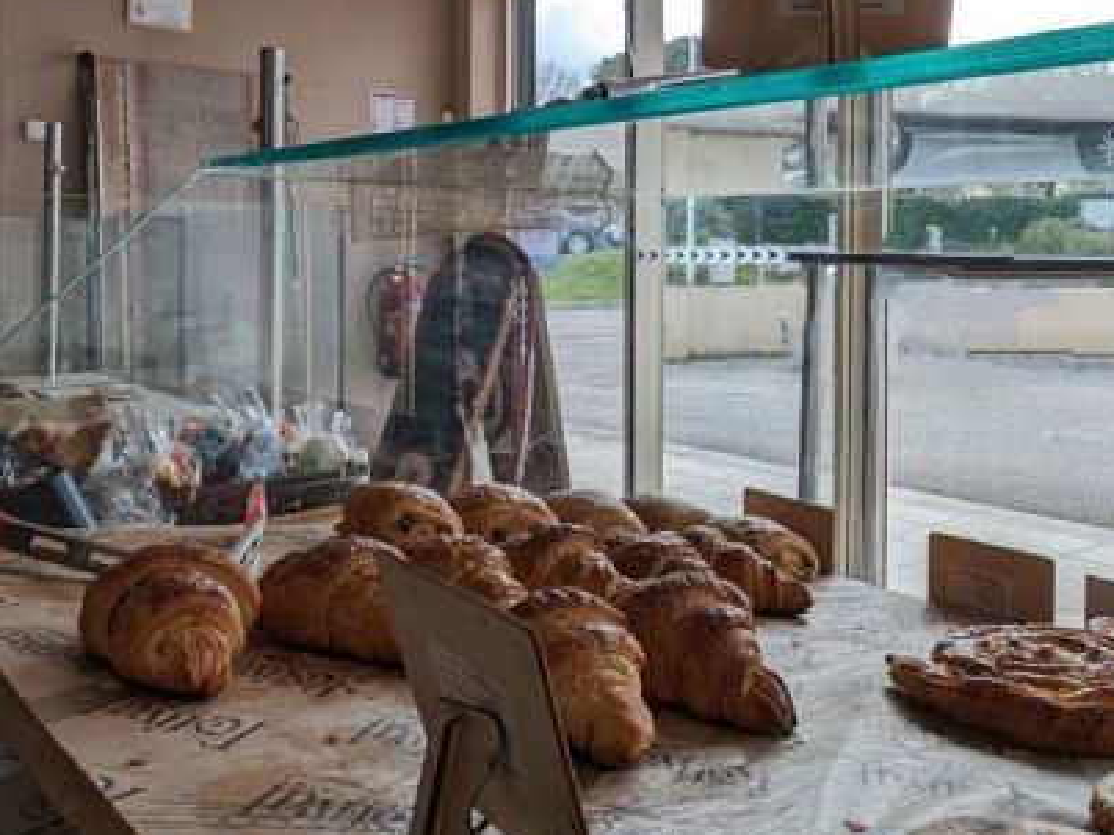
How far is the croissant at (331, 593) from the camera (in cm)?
96.4
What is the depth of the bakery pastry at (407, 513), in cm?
117.3
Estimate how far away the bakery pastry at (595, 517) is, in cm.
125.4
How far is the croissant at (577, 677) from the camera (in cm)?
77.6
